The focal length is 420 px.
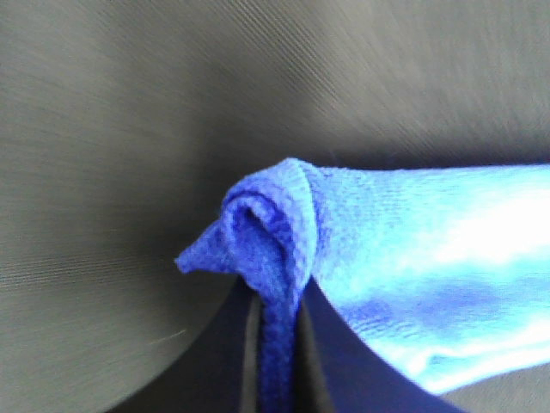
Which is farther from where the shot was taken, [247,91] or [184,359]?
[247,91]

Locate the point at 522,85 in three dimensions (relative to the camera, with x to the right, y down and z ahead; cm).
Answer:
(11.2, -4.6, 19.3)

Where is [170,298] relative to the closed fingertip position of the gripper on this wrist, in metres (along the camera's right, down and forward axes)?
(-0.043, 0.014, 0.056)

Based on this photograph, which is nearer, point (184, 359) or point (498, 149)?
point (184, 359)

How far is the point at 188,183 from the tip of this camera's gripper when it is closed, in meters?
0.071

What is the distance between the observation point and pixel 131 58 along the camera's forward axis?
0.166 meters

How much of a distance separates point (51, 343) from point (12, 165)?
0.072 metres

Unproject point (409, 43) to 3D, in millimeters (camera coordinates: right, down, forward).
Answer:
(58, -61, 182)

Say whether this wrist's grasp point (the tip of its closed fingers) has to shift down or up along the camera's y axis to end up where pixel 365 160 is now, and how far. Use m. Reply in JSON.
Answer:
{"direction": "up", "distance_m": 0.044}

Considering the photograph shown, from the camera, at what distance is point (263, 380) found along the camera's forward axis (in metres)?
0.096

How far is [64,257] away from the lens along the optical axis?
16.9 cm

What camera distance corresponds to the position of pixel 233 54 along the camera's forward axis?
0.171 m

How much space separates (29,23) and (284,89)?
0.099m

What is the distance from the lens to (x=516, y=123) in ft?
0.635

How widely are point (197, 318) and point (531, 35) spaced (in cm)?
19.2

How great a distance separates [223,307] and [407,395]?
43mm

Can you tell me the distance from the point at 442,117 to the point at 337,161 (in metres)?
0.051

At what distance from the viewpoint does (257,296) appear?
9.8 cm

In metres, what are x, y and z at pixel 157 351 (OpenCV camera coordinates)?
(-0.048, 0.068, 0.178)

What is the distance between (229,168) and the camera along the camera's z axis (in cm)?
17.5

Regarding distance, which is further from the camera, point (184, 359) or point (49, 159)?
point (49, 159)

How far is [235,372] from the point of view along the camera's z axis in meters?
0.069

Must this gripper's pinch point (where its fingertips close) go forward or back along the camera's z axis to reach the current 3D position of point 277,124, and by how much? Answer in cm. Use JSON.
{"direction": "forward", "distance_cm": 5.6}

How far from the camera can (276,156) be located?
6.99 inches

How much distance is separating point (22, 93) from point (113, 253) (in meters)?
0.071
